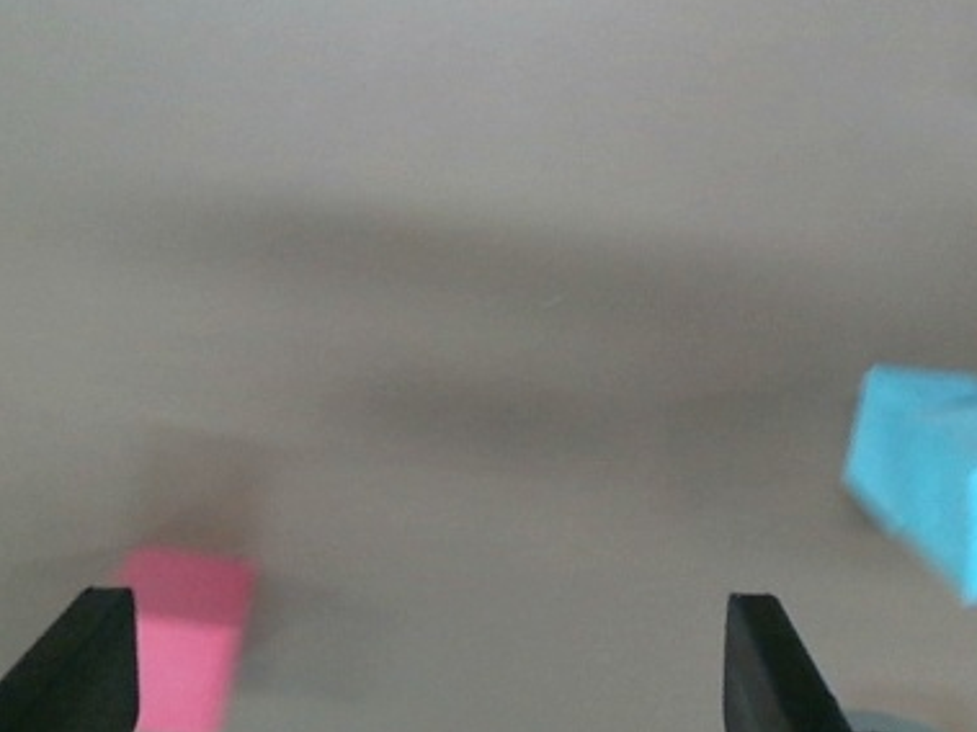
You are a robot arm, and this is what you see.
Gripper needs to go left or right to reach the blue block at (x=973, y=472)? Right.
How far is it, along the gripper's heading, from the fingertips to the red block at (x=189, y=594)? Roughly 0.293 m.
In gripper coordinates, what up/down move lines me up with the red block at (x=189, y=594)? 0.131 m down.
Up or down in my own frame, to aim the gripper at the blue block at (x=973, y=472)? Down.
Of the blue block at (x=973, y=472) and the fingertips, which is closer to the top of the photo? The blue block at (x=973, y=472).
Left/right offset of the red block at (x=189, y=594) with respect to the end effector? 0.135 m to the left.
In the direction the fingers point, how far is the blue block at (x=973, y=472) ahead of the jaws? Roughly 0.241 m.
